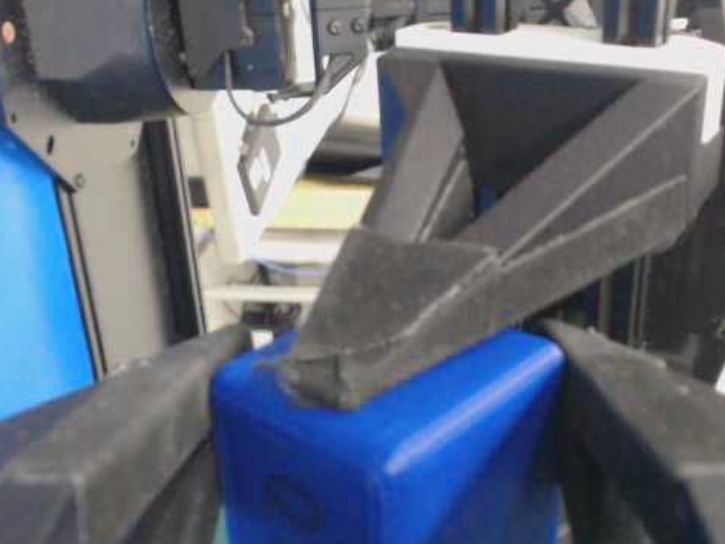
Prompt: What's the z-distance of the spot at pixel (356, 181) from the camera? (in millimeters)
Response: 2415

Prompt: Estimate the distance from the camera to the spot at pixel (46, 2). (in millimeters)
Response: 556

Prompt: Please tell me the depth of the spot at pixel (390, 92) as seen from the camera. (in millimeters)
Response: 196

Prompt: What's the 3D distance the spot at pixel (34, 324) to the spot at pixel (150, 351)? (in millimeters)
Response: 166

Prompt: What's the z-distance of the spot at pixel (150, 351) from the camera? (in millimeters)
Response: 762

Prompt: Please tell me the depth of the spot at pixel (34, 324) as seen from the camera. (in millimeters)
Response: 602

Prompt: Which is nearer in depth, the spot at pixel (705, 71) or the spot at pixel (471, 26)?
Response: spot at pixel (705, 71)

